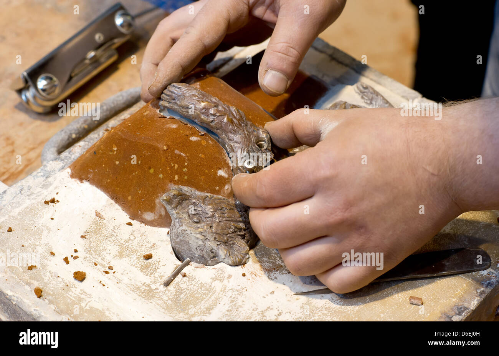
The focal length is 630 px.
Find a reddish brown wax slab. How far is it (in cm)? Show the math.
Position in the image: (162, 161)
Opposite edges: (96, 186), (260, 107)
Span in pixels = sqrt((260 - 96)^2 + (186 - 107)^2) = 182 px
Real span: about 9.7 cm
Distance from the camera = focal length * real span / span in pixels = 630 * 9.7 / 182 = 33.6 cm
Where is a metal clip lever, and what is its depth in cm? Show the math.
Position in the image: (75, 60)
Opposite edges: (24, 101), (131, 15)
Span in pixels = sqrt((131 - 24)^2 + (101 - 15)^2) = 137 px
Real span: about 10.2 cm
Distance from the camera = focal length * real span / span in pixels = 630 * 10.2 / 137 = 46.9 cm
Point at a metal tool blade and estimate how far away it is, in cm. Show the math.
Position in the image: (431, 266)
Opposite edges: (294, 293), (488, 255)
Span in pixels = sqrt((488 - 294)^2 + (293 - 255)^2) = 198 px
Real span: about 10.0 cm
Distance from the camera = focal length * real span / span in pixels = 630 * 10.0 / 198 = 31.8 cm
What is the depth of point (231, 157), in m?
0.328
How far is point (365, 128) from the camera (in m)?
0.292
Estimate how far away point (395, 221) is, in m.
0.291
